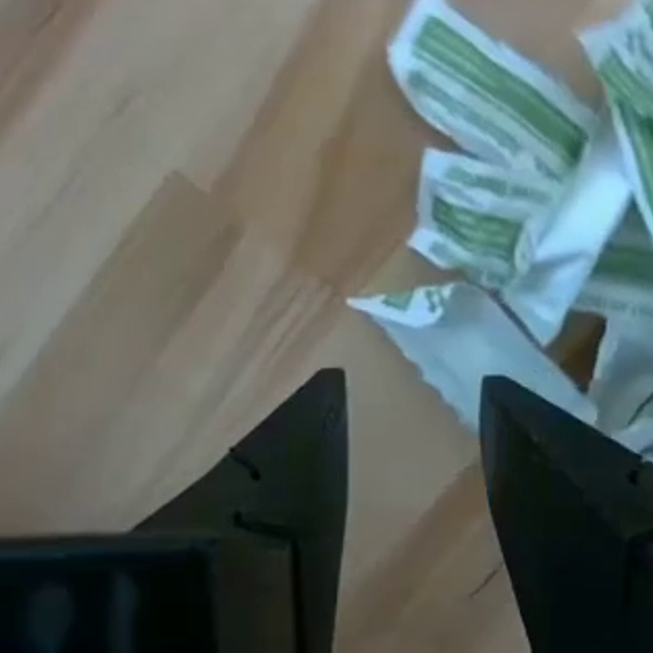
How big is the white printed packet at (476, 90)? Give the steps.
True size: about 4.1 cm
Endpoints: (398, 34), (575, 161)
Size in pixels = sqrt((575 - 398)^2 + (161 - 34)^2) = 218 px
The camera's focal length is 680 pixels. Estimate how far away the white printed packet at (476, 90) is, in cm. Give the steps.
Depth = focal length * true size / size in pixels = 680 * 4.1 / 218 = 12.8 cm
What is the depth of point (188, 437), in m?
0.143
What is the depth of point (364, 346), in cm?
13.9
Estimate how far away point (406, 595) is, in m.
0.157
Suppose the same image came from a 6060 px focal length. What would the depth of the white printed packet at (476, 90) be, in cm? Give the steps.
Depth = focal length * true size / size in pixels = 6060 * 4.1 / 218 = 114.0 cm
